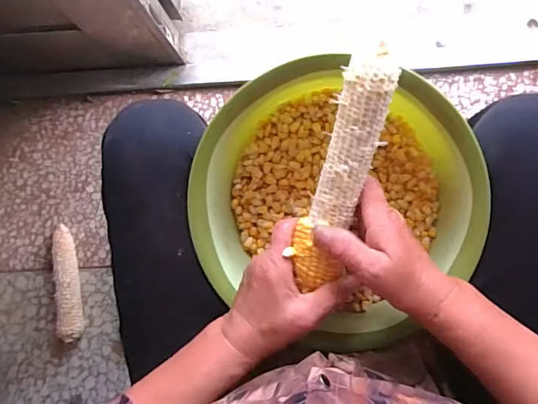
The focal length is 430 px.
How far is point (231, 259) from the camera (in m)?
0.360
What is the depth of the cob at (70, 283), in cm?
82.1
